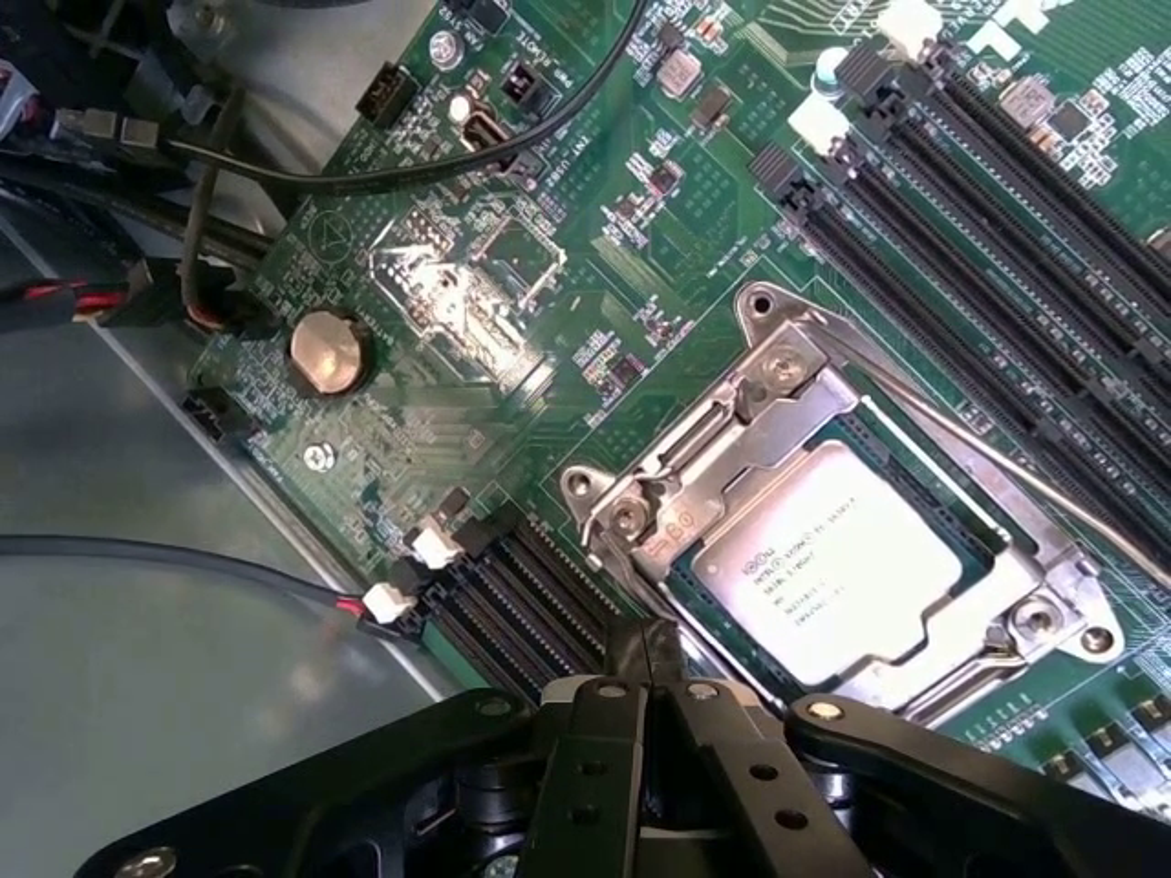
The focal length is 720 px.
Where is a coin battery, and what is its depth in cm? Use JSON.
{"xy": [328, 348], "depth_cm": 17.4}
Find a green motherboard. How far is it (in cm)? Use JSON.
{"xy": [549, 273], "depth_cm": 16.0}
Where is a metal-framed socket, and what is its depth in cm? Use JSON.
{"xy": [767, 394], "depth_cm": 14.7}
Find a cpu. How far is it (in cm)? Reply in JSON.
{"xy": [842, 556], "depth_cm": 14.6}
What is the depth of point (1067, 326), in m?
0.132
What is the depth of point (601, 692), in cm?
10.4
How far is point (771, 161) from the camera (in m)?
0.126
